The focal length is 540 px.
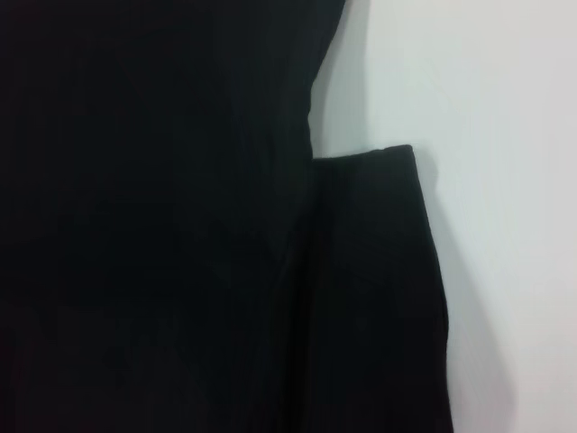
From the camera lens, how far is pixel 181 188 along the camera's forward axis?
0.243 metres

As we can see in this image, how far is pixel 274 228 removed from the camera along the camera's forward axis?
230 millimetres

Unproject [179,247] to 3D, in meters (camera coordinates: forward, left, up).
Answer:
(0.236, 0.049, -0.013)

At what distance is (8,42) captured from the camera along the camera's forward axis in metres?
0.279

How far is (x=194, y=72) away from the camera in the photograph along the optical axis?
10.25 inches

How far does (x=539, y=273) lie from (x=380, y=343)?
0.066 meters

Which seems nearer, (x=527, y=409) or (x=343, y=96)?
(x=527, y=409)

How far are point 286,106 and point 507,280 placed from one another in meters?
0.119

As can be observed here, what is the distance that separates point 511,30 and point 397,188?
8.9 centimetres

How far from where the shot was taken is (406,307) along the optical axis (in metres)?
0.211

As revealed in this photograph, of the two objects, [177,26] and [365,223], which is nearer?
[365,223]

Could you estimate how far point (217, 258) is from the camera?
232mm

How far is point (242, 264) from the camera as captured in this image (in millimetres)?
229

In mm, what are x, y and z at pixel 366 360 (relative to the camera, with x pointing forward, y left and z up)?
(208, -28, -54)

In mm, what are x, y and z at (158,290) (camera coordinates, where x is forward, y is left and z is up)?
(231, 57, -30)

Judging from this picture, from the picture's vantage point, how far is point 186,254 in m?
0.234

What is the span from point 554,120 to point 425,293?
9.0 cm

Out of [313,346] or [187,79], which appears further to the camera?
[187,79]

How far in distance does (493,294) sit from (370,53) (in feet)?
0.391

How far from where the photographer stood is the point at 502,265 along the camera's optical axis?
0.694 ft

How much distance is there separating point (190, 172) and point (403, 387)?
0.417 ft
